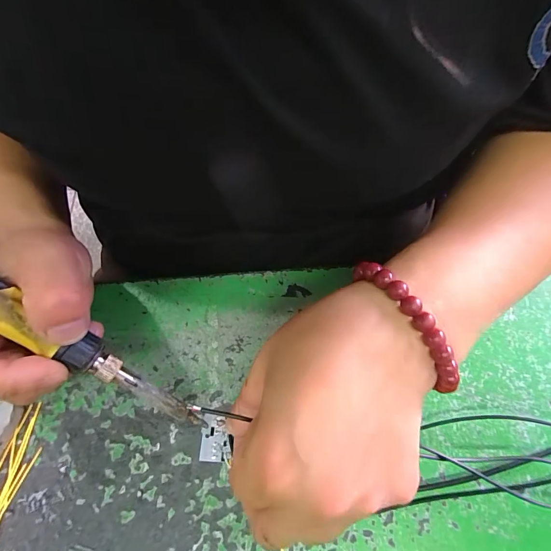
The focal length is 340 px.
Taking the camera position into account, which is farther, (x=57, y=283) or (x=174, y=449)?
(x=174, y=449)

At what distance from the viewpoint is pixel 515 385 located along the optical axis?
204 millimetres

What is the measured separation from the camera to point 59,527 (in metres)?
0.172

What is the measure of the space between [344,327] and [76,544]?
0.576 ft

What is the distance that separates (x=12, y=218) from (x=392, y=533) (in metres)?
0.270

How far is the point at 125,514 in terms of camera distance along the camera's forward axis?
17.5 cm

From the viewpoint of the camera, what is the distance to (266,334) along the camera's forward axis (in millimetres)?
217

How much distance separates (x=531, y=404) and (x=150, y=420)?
0.225 metres

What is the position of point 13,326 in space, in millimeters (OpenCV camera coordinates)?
(-111, 22, 142)

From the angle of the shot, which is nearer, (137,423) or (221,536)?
(221,536)

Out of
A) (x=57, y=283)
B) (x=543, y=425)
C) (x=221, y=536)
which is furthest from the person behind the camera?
(x=543, y=425)

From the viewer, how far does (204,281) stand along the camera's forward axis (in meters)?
0.233

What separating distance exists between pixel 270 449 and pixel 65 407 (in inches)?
5.68

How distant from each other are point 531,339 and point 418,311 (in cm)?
14.4

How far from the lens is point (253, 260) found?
0.274 m

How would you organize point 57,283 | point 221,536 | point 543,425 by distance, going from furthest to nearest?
point 543,425
point 221,536
point 57,283

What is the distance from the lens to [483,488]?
0.588 ft

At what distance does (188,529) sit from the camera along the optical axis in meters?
0.172

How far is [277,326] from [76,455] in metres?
0.134

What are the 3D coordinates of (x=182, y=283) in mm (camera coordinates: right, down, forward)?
(-65, 6, 232)

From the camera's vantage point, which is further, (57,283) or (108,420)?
(108,420)

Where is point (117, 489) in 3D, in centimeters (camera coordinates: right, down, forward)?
(-8.5, 11.5, 18.0)

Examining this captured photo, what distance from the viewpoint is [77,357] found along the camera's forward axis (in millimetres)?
151
